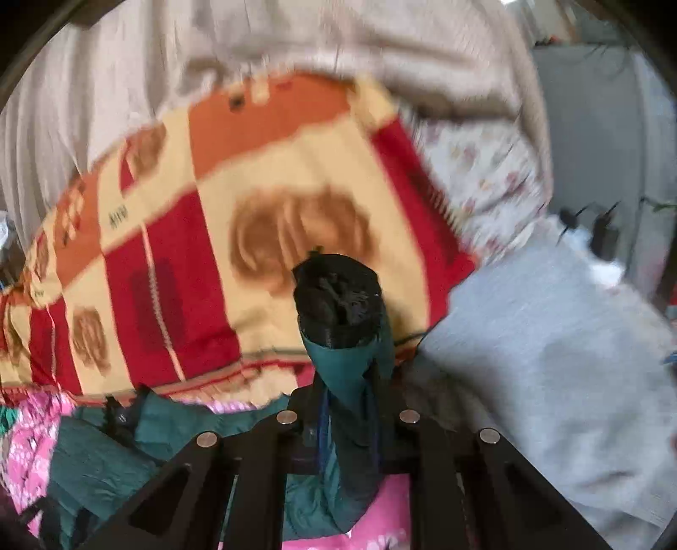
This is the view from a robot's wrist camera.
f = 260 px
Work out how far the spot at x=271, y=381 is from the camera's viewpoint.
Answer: 32.8 centimeters.
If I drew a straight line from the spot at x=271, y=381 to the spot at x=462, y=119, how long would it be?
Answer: 50.7 centimeters.
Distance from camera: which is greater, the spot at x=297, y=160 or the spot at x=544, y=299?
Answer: The spot at x=297, y=160.
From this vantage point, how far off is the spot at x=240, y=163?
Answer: 30.9 centimeters.
